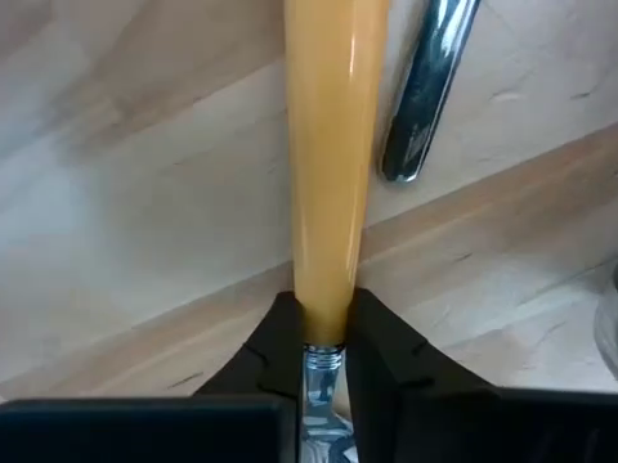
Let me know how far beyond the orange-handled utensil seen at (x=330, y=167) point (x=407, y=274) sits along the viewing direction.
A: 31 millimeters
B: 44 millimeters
A
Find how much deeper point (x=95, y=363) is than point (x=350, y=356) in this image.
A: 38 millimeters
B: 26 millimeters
A
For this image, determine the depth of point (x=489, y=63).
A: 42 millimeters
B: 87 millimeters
B
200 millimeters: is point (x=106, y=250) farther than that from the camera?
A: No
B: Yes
A
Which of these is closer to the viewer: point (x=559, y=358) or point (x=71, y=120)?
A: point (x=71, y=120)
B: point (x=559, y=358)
A
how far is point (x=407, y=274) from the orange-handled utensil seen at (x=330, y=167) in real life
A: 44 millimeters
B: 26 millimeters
A
